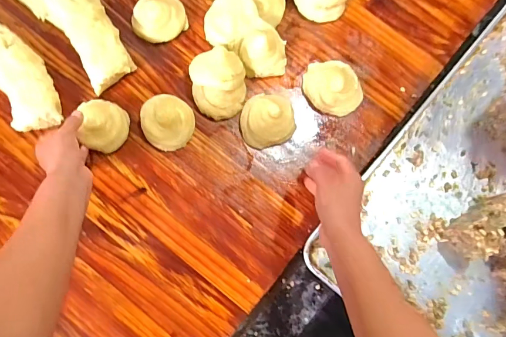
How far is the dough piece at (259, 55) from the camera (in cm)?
55.1
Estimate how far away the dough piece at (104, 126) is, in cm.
53.7
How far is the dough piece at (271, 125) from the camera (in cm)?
53.9
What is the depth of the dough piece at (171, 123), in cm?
54.3
